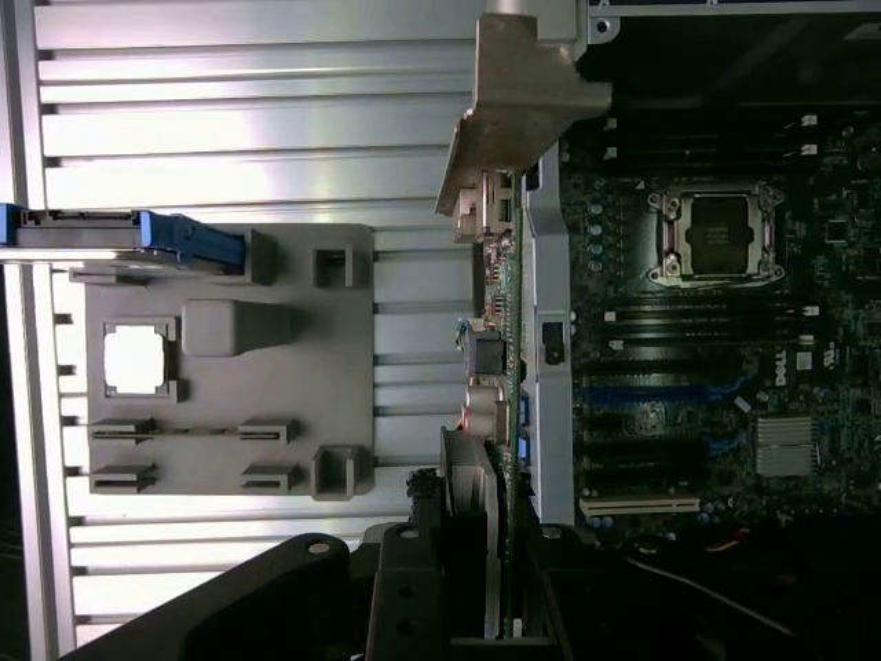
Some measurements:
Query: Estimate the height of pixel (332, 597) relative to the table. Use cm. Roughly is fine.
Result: about 32 cm
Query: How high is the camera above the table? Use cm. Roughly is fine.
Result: about 42 cm
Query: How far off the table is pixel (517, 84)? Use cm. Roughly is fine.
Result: about 32 cm
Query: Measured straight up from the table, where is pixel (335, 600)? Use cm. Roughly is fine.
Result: about 32 cm
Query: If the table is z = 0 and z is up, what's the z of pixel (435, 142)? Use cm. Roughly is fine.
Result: about 0 cm
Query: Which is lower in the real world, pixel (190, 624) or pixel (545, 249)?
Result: pixel (545, 249)
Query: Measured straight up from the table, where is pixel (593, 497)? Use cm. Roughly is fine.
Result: about 2 cm
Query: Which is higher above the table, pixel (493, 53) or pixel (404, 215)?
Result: pixel (493, 53)
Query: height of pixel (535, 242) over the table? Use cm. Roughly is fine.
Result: about 16 cm
